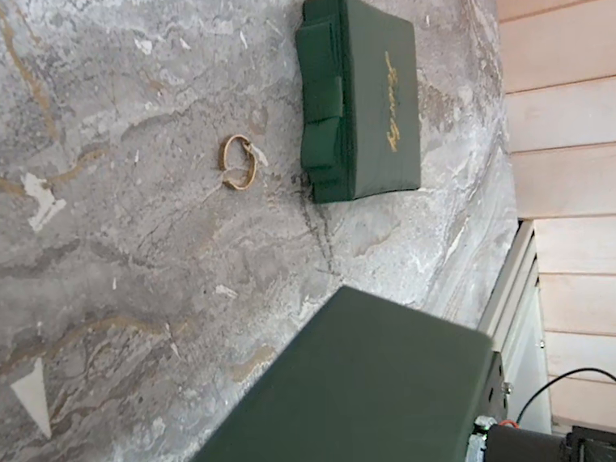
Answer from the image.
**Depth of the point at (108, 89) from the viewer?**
Its depth is about 15.3 cm.

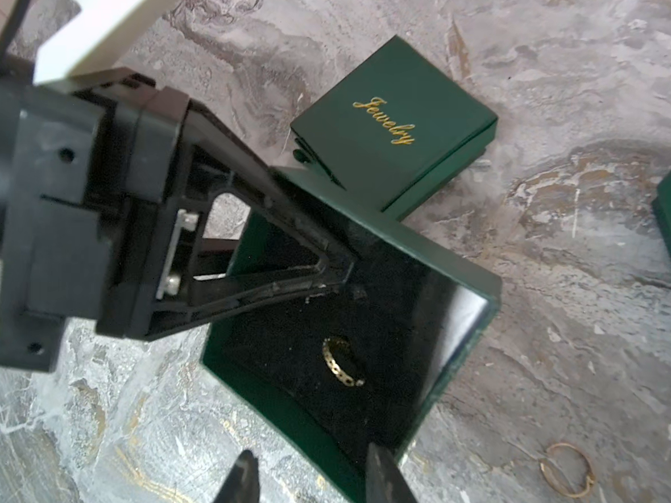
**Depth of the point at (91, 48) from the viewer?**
Its depth is about 8.9 cm.

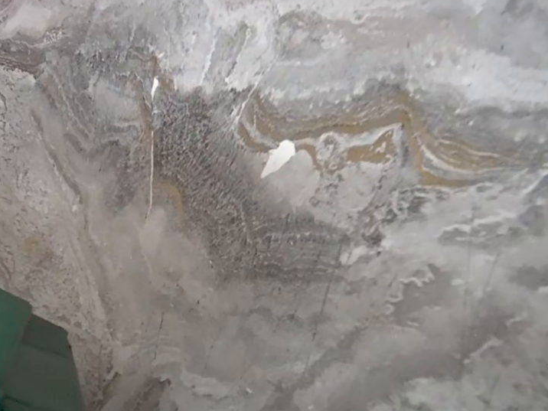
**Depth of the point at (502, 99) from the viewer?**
Its depth is about 14.4 cm.

